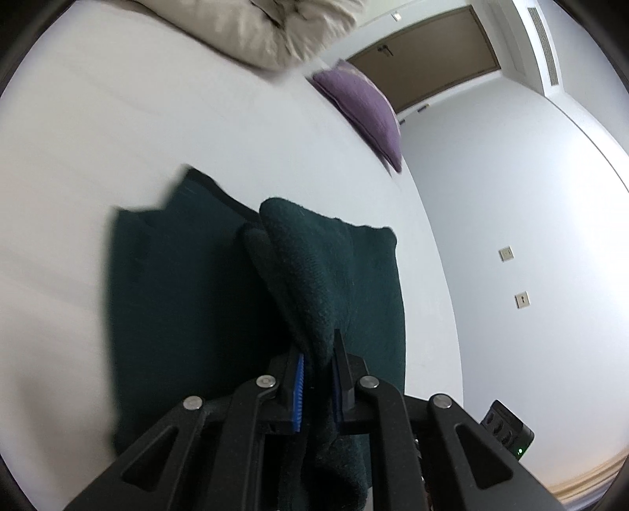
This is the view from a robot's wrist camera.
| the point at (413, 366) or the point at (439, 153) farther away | The point at (439, 153). |
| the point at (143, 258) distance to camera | 12.1 cm. |
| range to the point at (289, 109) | 35.9 cm. |
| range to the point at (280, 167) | 28.1 cm. |
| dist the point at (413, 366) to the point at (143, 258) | 44.2 cm. |
